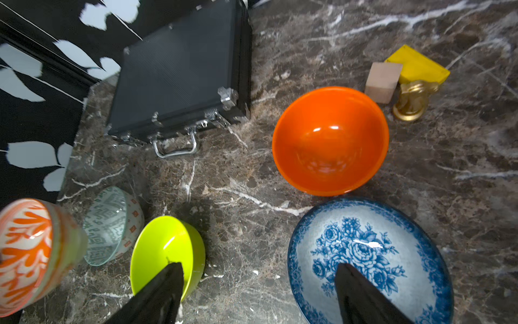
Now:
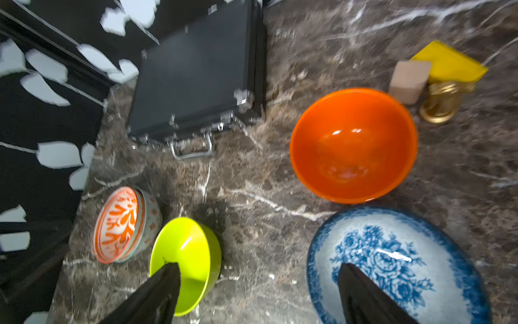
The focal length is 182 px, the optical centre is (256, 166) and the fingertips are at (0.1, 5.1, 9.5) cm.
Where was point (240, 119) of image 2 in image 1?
[224, 117]
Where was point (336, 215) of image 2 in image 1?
[315, 208]
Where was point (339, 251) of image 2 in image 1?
[320, 243]
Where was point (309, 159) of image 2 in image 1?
[291, 155]
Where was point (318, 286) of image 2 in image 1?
[299, 278]
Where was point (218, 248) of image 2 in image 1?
[202, 246]
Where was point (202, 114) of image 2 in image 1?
[186, 111]
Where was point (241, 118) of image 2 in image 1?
[225, 116]
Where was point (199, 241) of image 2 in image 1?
[182, 240]
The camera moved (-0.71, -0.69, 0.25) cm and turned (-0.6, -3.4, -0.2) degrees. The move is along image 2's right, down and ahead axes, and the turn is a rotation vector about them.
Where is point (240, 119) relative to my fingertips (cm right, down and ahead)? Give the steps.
Match in image 1: (224, 117)
Lens distortion: small
Without the rotation = (224, 117) rotated by (0.6, 3.4, 0.2) degrees = (235, 115)
Parallax in x = 235 - 240 = -5 px, too small to triangulate
Depth ≈ 28.7 cm
Right of the camera ≈ -2.6 cm
Down from the camera ≈ -6.9 cm
Offset = (right, down, depth) - fingertips = (-2.6, -6.9, 28.7) - (0.1, 5.1, 9.5) = (-2.7, -12.0, 19.2) cm
Would the fingertips close on that exact spot? no
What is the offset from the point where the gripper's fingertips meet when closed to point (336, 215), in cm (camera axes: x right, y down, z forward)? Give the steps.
Match in image 1: (315, 208)
Lens distortion: small
Without the rotation = (315, 208) rotated by (0.6, 3.4, 0.2) degrees = (327, 207)
Parallax in x = 327 - 336 = -9 px, too small to triangulate
Depth ≈ 17.0 cm
Right of the camera ≈ 7.4 cm
Down from the camera ≈ 4.3 cm
Offset = (right, down, depth) - fingertips = (7.4, 4.3, 17.0) - (0.1, 5.1, 9.5) = (7.3, -0.8, 7.5) cm
Would the fingertips close on that exact spot? no
